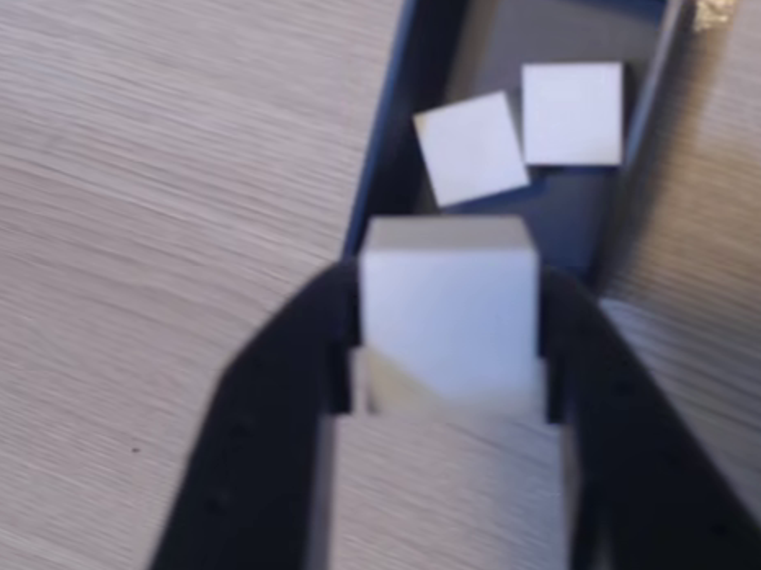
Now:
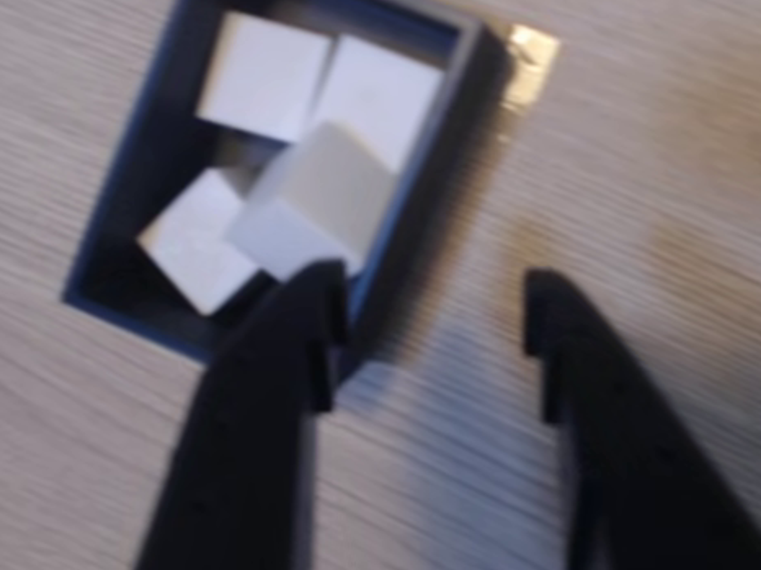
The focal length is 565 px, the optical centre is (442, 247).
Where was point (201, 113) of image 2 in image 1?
moved
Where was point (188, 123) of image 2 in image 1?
moved
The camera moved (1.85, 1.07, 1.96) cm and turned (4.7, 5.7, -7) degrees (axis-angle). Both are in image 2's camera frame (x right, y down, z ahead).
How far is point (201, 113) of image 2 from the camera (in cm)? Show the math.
Match in image 1: it moved, so can't triangulate
Depth by eye ≈ 17.3 cm
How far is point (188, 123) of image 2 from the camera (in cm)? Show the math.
Match in image 1: it moved, so can't triangulate
Depth by eye ≈ 17.3 cm
